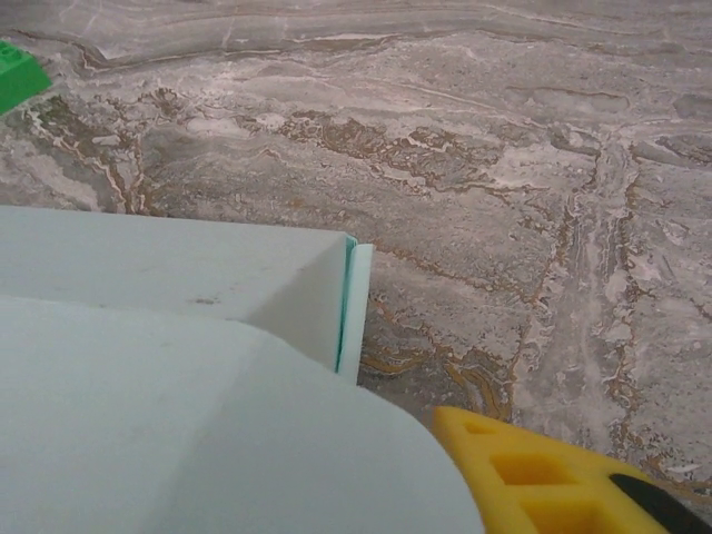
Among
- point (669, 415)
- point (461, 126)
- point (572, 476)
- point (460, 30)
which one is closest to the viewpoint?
point (572, 476)

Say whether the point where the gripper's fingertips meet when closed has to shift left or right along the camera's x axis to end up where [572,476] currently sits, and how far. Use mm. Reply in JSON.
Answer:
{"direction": "right", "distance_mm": 31}

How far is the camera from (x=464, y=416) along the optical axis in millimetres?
86

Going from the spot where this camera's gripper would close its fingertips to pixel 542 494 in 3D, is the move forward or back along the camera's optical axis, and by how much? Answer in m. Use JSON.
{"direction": "back", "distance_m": 0.034}

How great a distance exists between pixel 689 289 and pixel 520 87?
145mm

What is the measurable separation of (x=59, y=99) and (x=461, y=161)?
0.247 m

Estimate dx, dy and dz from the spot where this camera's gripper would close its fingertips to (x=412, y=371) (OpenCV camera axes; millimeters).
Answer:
(20, 4, 74)

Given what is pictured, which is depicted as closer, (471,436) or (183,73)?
(471,436)

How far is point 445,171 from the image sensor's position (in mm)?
222

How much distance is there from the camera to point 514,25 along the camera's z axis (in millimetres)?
292

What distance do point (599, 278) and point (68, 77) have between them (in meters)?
0.332

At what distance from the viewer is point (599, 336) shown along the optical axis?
172 mm

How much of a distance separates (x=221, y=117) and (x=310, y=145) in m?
0.059

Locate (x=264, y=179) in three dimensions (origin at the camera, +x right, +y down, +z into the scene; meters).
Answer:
(-0.048, -0.045, 0.224)

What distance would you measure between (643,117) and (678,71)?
52 mm

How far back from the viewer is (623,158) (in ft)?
0.730

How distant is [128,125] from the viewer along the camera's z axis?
25.1cm

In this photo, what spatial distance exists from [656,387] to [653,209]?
90 mm

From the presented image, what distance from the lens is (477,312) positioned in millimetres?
180

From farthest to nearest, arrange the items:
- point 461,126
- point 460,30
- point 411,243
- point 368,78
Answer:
point 460,30
point 368,78
point 461,126
point 411,243

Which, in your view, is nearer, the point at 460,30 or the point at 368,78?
the point at 368,78

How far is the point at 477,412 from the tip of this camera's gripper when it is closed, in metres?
0.080

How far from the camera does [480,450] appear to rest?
72 millimetres

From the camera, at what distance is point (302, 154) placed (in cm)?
23.3

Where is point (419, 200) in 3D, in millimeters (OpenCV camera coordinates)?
(30, -33, 212)

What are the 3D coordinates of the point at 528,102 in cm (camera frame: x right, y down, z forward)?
(9.9, -9.5, 24.8)

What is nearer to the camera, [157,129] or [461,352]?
[461,352]
